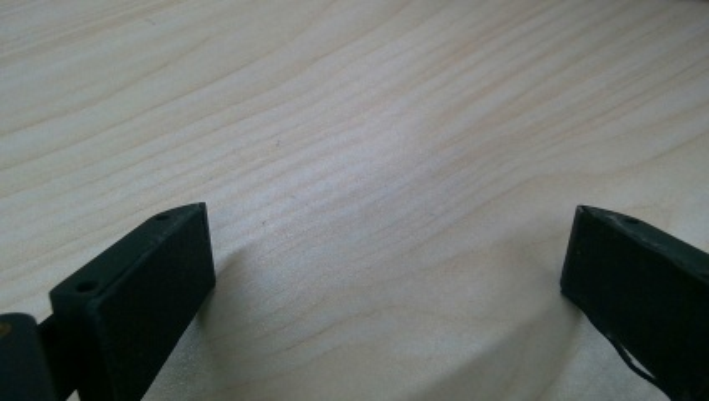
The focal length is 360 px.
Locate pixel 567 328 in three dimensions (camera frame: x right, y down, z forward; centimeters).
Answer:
(5.4, 3.3, 9.2)

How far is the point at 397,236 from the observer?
4.07 inches

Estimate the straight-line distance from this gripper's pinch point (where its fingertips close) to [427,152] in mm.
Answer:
27

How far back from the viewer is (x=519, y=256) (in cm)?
10.0

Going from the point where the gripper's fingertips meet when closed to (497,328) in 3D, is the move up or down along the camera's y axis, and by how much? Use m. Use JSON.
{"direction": "down", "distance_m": 0.025}

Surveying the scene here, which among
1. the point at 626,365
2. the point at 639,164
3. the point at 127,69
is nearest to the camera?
the point at 626,365

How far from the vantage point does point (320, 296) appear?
0.096m

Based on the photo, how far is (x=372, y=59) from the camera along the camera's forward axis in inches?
5.28

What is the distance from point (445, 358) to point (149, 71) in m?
0.138

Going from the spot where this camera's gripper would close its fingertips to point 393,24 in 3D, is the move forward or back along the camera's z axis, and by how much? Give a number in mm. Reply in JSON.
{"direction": "forward", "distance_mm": 29}

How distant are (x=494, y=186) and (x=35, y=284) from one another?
0.133m

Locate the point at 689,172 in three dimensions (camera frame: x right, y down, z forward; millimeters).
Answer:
(104, -9, 111)

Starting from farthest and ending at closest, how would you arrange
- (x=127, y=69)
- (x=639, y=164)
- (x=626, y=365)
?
(x=127, y=69) > (x=639, y=164) > (x=626, y=365)

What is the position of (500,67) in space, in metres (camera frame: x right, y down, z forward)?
(0.053, -0.049, 0.132)

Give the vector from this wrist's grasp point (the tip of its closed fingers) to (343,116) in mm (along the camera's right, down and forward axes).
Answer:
(-13, -36, 9)

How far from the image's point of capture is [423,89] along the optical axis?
0.127 metres

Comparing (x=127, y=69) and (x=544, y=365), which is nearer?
(x=544, y=365)

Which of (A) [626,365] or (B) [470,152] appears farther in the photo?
(B) [470,152]

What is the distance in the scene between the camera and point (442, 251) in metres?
0.101

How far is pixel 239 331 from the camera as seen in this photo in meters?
0.092

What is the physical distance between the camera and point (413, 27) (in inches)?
5.56

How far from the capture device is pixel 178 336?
71 millimetres

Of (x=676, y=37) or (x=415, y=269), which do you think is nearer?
(x=415, y=269)

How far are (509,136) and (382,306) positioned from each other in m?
0.069

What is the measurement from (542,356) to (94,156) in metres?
0.144

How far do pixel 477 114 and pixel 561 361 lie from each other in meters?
0.077

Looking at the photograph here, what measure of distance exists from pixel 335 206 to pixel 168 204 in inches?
1.98
